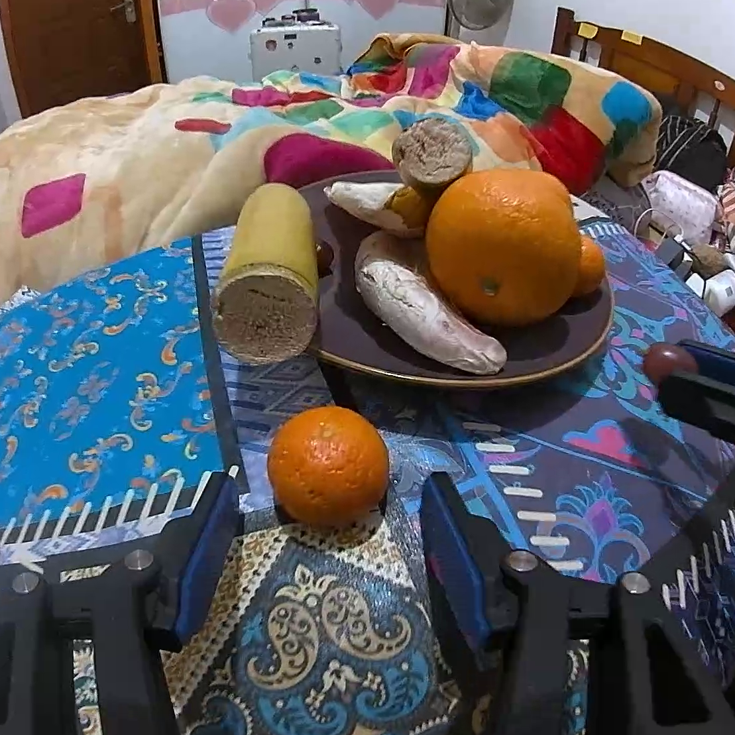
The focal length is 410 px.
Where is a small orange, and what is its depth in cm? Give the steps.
Pixel: (328, 464)
Edge pixels: (267, 477), (388, 457)
Apparent span = √((388 - 267)² + (477 - 457)²) = 123 px
Real span ≈ 3.6 cm
Depth = focal length × real span / apparent span = 410 × 3.6 / 123 = 12.0 cm
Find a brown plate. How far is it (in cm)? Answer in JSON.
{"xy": [462, 378], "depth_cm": 13.5}
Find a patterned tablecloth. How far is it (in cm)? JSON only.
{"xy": [65, 382], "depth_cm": 16.7}
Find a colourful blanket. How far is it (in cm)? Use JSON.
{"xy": [197, 150], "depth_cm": 41.8}
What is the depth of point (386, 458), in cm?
11.9
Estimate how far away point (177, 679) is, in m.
0.091
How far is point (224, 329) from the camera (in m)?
0.124
